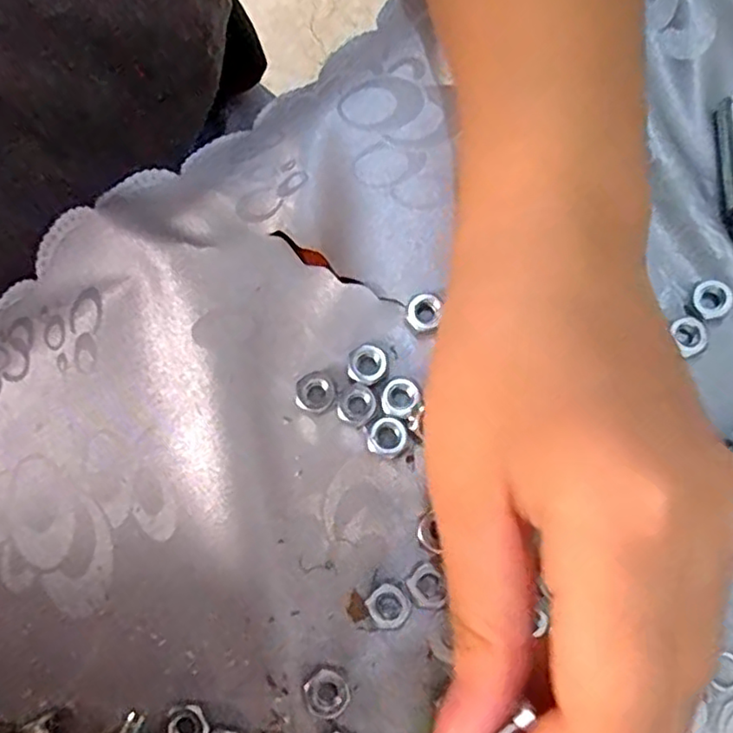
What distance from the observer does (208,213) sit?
0.227 metres

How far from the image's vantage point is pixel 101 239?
23.3 centimetres

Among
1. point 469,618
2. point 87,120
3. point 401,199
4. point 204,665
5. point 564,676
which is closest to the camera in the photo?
point 564,676

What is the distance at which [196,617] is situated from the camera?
0.199 meters

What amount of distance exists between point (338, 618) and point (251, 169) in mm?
159

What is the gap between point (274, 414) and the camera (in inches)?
8.29

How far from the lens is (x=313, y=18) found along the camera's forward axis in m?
1.104

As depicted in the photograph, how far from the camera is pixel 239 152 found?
0.795ft

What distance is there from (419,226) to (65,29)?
0.168 m

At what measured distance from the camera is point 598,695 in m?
0.106

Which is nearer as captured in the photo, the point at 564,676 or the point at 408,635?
the point at 564,676

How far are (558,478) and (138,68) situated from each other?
0.918 ft

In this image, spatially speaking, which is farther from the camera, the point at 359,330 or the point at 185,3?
the point at 185,3

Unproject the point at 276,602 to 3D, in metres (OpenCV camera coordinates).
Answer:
(-0.028, 0.074, 0.197)

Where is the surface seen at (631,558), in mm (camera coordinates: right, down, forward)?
(44, 32, 104)

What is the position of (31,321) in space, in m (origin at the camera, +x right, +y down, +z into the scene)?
(-0.120, -0.016, 0.227)

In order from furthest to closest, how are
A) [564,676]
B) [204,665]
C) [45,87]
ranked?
1. [45,87]
2. [204,665]
3. [564,676]

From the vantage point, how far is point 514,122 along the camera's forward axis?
16.3 cm

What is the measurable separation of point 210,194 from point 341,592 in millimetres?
147

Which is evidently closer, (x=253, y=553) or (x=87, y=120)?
(x=253, y=553)

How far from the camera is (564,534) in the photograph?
11.1 cm

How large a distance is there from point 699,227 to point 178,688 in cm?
22.7

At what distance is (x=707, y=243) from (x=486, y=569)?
5.76 inches
